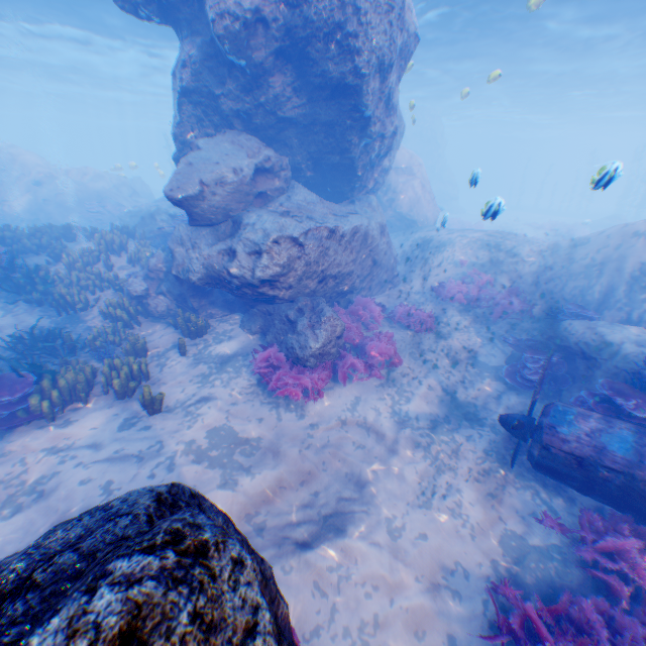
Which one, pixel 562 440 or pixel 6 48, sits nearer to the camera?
pixel 562 440

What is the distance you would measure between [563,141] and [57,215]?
325ft

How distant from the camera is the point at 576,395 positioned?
7.47m

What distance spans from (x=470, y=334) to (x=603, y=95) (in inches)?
1627

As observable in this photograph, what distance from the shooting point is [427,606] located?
14.4 ft

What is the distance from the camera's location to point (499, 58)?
24312mm

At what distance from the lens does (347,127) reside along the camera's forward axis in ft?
31.6

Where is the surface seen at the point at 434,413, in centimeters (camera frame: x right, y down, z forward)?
(269, 218, 780)

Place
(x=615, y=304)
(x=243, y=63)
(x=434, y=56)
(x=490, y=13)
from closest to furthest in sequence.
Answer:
1. (x=243, y=63)
2. (x=615, y=304)
3. (x=490, y=13)
4. (x=434, y=56)

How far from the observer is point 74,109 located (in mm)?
53469

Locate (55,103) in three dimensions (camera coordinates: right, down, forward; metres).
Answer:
(-40.34, -33.05, 48.62)

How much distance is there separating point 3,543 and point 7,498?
0.84 meters

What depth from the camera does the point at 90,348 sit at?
891 centimetres

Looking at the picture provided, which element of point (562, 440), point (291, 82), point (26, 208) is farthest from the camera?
point (26, 208)

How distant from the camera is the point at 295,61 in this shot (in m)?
8.60

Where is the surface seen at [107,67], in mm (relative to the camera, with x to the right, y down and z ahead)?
(-19849, -23568, 29750)

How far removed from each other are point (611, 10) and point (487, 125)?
148 feet

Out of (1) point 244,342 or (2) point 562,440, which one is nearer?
(2) point 562,440

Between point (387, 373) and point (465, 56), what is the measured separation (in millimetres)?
27693

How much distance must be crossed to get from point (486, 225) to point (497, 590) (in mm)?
35395

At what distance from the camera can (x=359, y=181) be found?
11.6 meters

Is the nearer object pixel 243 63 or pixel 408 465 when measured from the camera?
pixel 408 465

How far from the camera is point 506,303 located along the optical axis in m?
11.0
